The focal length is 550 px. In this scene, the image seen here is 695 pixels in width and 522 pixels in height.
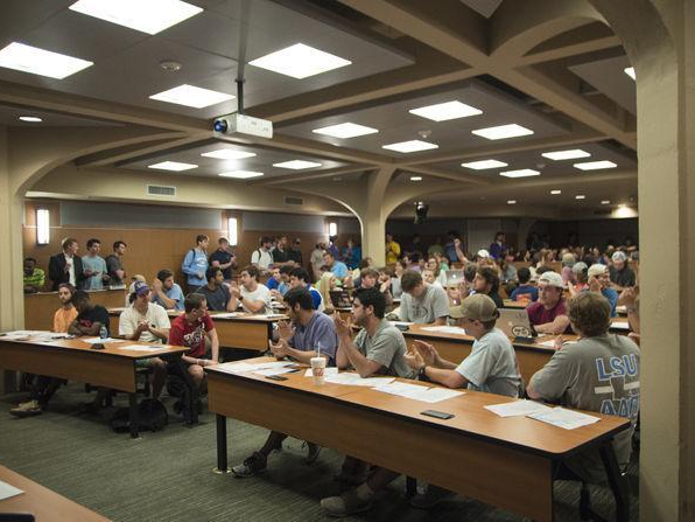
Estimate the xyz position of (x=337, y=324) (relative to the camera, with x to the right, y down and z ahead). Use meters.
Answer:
(-0.06, 0.40, 3.46)

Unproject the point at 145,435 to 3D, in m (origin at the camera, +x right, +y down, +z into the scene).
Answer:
(-1.83, 1.57, 4.90)

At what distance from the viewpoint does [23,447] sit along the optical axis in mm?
4650

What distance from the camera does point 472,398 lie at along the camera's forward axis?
303 cm

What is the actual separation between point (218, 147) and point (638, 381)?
6.53 metres

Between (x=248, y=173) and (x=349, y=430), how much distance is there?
8226mm

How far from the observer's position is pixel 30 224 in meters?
9.91

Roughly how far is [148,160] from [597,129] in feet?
22.4

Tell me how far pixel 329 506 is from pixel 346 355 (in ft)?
3.02

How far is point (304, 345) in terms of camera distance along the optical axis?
4.26 m

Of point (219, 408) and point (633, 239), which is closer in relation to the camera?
point (219, 408)

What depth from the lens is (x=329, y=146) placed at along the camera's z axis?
27.0 ft

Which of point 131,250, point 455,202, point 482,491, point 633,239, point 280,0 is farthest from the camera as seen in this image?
point 633,239

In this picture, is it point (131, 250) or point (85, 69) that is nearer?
point (85, 69)

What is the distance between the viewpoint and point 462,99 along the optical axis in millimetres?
5704

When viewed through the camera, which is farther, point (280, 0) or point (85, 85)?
point (85, 85)

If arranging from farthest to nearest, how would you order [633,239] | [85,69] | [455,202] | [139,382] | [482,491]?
1. [633,239]
2. [455,202]
3. [139,382]
4. [85,69]
5. [482,491]

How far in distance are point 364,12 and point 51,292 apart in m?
7.52

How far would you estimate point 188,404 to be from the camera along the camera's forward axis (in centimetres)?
520

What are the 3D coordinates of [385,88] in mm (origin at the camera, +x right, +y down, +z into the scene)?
(354, -1615, 5117)

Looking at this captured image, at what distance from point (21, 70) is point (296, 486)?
406cm

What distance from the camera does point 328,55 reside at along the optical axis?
14.3 ft

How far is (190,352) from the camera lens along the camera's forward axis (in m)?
5.49
